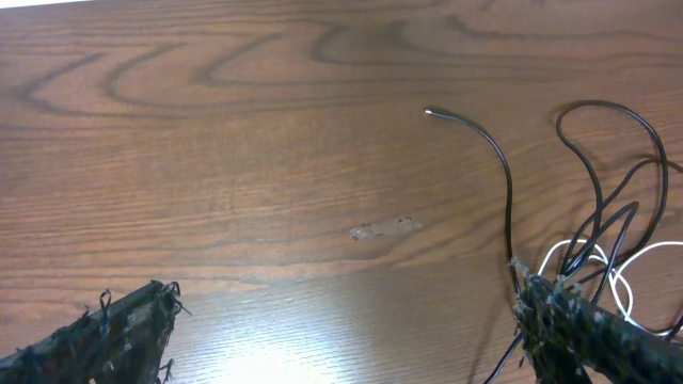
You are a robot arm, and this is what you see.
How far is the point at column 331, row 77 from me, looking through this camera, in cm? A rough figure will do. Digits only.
41
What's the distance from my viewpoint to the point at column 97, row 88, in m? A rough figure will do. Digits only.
0.39
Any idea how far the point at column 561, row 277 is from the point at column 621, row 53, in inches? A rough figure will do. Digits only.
11
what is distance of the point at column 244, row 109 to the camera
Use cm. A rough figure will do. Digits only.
40
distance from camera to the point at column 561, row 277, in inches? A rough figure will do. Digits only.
15
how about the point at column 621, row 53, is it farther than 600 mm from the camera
Nope
